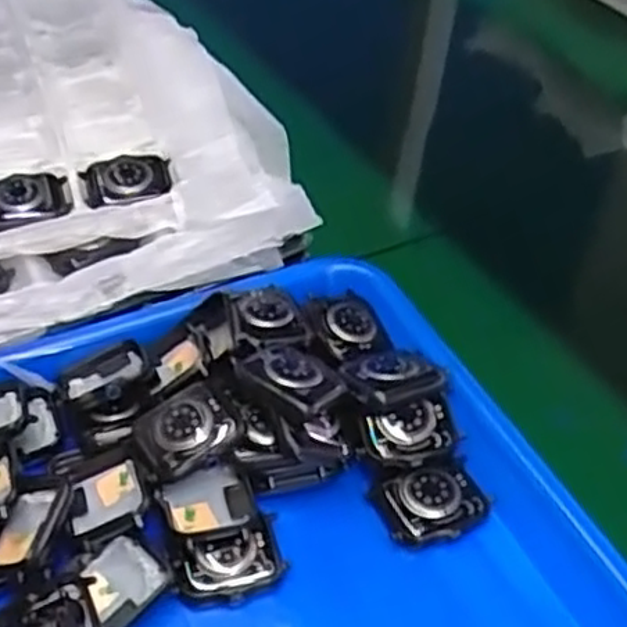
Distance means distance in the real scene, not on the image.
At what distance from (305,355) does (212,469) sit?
67 millimetres

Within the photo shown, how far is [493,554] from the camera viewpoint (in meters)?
0.362

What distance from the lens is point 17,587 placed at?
32.7 cm

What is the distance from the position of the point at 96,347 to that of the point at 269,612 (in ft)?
0.497

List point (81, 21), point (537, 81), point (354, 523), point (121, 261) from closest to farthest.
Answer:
point (354, 523)
point (121, 261)
point (81, 21)
point (537, 81)

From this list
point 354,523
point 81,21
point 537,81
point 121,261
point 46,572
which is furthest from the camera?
point 537,81

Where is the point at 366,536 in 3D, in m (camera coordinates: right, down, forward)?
(0.022, 0.093, 0.364)

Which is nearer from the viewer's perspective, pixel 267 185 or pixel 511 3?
pixel 267 185

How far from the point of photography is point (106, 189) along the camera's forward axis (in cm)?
44.4

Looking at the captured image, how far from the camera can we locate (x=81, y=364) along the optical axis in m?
0.407

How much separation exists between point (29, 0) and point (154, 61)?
0.130m

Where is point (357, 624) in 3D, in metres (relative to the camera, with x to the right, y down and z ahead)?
(0.017, 0.122, 0.340)

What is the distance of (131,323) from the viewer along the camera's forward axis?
0.417m

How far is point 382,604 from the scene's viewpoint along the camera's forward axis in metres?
0.346

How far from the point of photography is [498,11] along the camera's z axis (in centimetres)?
90.7

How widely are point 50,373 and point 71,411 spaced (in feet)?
0.122

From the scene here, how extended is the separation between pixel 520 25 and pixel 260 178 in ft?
1.755

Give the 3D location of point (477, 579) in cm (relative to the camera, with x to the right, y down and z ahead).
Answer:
(6.6, 10.8, 35.5)

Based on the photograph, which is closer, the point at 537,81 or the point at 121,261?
the point at 121,261

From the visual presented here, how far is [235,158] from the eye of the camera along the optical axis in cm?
45.7

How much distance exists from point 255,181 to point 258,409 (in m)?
0.138

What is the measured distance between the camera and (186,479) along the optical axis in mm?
358

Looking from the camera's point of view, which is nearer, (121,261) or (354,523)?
(354,523)
